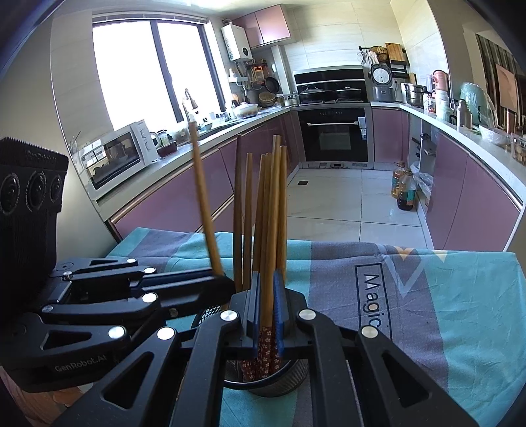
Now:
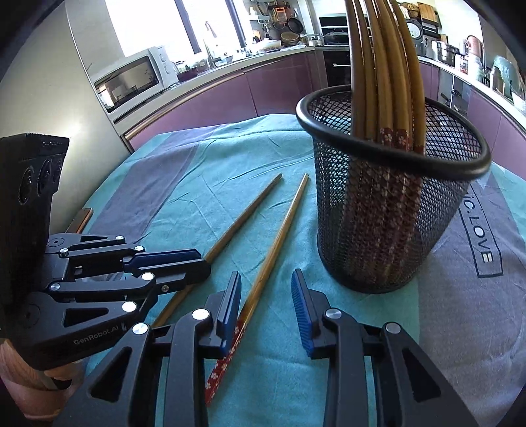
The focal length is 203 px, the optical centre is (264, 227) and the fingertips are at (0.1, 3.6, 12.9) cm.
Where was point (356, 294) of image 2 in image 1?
[252, 395]
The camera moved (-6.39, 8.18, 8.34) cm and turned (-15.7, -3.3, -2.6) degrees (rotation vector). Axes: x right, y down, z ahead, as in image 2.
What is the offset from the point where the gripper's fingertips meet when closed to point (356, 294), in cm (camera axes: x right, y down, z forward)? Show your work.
Match in image 1: (252, 395)
Lens distortion: too large to triangulate
Depth: about 11.0 cm
Right of the camera: about 5.6 cm
Down from the camera: about 4.1 cm
Offset = (right, down, depth) - fingertips = (5.6, 4.1, 11.0) - (0.1, 3.6, 12.9) = (5.5, 0.5, -1.9) cm
Between the fingers? no
